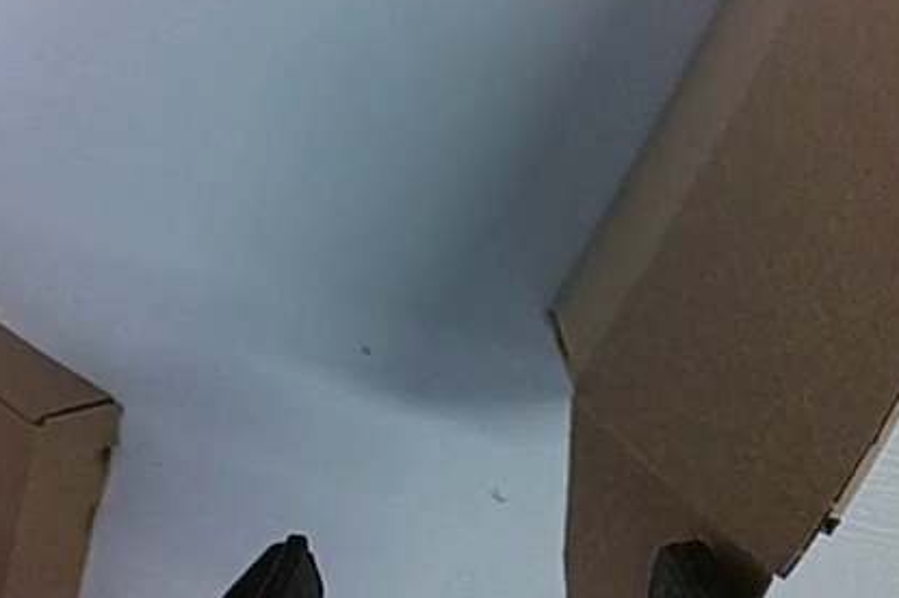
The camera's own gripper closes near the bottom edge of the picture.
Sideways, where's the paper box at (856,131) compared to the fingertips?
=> From here, 5.5 cm right.
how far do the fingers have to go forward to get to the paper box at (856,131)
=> Around 3.4 cm to go.
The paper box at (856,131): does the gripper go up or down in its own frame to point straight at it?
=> Shift up.
